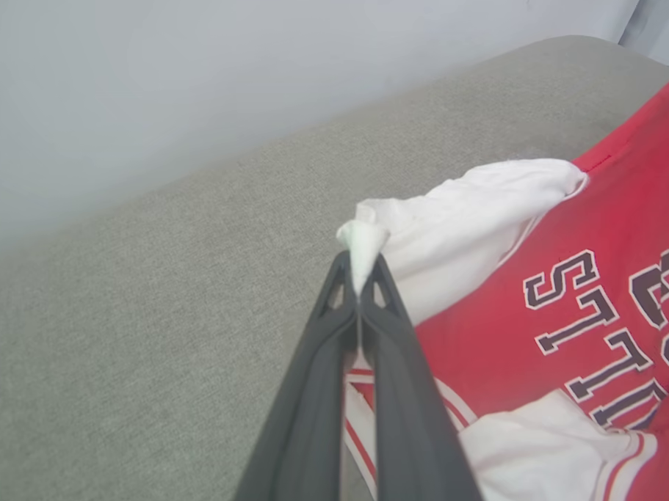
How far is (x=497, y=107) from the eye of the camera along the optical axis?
1.314ft

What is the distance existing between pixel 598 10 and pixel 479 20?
1.421ft

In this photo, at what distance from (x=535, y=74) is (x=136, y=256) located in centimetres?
51.4

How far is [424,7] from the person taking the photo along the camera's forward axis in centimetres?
56.4

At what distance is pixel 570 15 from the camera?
73.9 cm

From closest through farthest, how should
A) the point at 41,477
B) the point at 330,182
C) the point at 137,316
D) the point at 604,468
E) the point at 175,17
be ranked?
the point at 604,468, the point at 41,477, the point at 137,316, the point at 330,182, the point at 175,17

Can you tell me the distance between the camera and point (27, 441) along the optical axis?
0.805 feet

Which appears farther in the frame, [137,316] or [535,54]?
[535,54]

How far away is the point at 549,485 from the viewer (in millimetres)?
189

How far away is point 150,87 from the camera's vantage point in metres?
0.471

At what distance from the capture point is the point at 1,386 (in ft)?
0.891

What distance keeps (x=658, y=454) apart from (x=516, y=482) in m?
0.089

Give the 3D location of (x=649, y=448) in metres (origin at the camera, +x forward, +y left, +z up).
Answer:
(0.189, -0.184, -0.118)

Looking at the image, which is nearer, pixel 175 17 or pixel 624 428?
pixel 624 428

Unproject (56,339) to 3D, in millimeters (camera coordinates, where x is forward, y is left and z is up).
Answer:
(289, 206, -66)

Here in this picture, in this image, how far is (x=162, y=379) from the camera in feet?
0.841

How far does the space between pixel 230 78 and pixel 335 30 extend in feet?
0.567

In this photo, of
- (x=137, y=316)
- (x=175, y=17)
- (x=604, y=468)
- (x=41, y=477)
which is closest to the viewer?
(x=604, y=468)

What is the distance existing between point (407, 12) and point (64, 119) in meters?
0.514

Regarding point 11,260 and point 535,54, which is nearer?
point 11,260

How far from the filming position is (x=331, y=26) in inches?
20.38

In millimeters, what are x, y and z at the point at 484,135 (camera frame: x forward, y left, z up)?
(371, -164, 127)

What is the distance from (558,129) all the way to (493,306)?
0.246 metres
